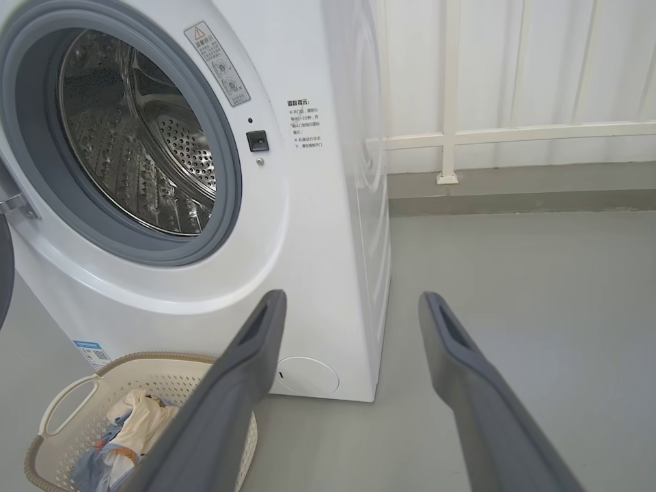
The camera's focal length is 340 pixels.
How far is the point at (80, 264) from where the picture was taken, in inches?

21.2 inches

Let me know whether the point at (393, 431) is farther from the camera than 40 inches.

no

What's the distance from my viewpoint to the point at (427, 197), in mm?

1085 millimeters

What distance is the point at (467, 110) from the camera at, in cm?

106.4 centimeters

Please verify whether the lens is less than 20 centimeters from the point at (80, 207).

no

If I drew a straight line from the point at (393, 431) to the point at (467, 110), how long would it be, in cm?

97.2 centimeters

